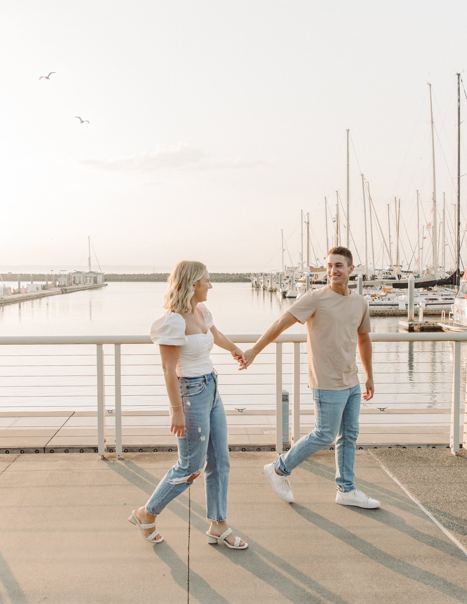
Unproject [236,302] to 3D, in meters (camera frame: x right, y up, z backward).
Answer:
(0.34, -0.04, -61.19)

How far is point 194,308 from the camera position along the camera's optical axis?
258cm

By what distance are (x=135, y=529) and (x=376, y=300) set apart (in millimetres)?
39928

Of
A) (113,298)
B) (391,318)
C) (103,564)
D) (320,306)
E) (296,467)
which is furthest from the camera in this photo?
(113,298)

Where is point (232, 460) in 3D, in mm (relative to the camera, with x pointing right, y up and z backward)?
(-8, -1214, -3787)

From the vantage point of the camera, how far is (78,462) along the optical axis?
3713mm

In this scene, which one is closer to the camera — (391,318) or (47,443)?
(47,443)

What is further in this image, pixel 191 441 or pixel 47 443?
pixel 47 443

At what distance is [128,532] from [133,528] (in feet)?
0.20

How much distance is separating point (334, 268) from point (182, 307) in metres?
1.04

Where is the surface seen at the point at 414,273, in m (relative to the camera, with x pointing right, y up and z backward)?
(21.36, 3.38, -58.12)

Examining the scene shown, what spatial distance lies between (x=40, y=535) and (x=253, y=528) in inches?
46.4

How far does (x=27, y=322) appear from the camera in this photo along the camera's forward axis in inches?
1534

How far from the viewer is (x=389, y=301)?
132 ft

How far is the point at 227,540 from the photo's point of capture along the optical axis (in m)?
2.60

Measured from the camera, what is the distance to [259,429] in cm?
452

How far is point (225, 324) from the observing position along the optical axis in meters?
32.8

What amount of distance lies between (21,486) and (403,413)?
3.94m

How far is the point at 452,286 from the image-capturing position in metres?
52.1

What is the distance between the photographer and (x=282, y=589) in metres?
2.26

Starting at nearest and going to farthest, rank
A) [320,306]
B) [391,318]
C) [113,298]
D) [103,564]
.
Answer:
[103,564] < [320,306] < [391,318] < [113,298]

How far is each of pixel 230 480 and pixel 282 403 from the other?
0.81 m

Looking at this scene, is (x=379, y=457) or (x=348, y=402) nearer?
(x=348, y=402)
